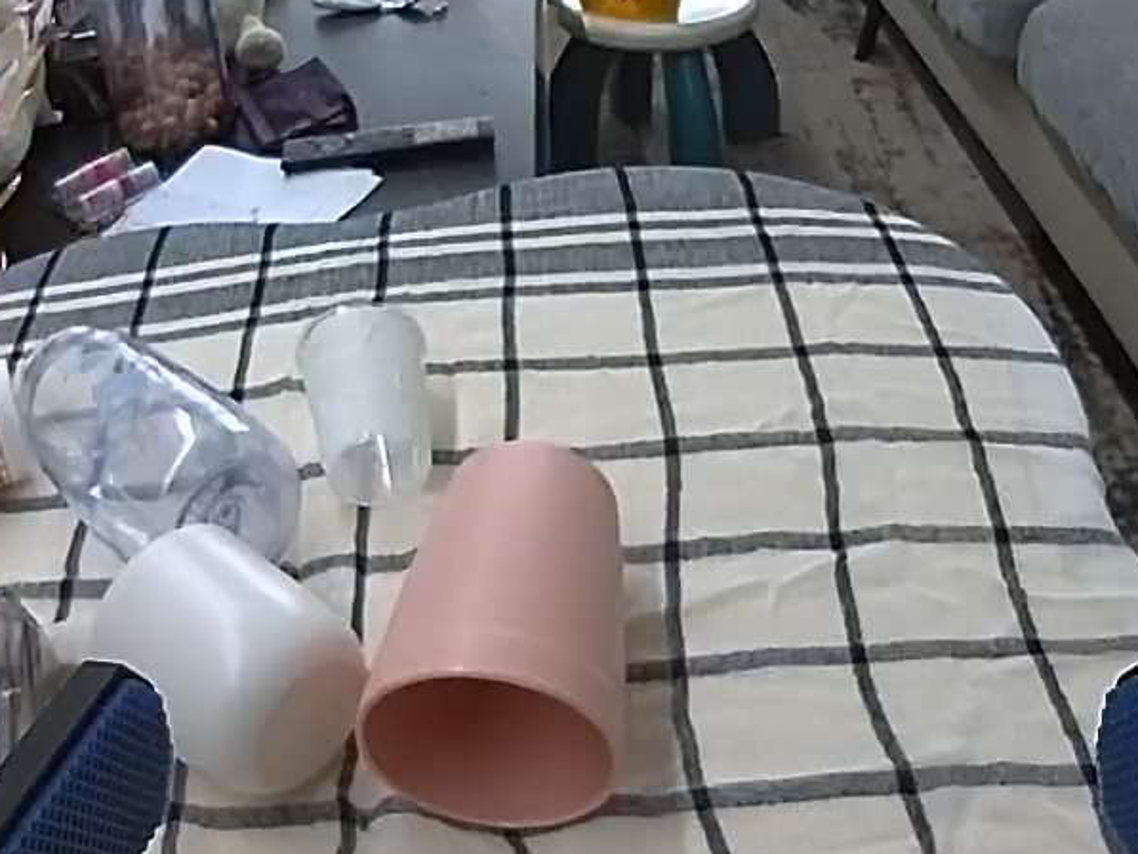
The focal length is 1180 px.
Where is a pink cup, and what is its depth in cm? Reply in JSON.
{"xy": [515, 670], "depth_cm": 28.8}
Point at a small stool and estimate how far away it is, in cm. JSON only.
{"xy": [706, 42], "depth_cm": 145.8}
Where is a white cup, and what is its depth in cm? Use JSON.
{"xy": [250, 670], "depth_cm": 30.6}
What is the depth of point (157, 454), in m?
0.367
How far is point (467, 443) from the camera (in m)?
0.459
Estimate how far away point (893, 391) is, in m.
0.476
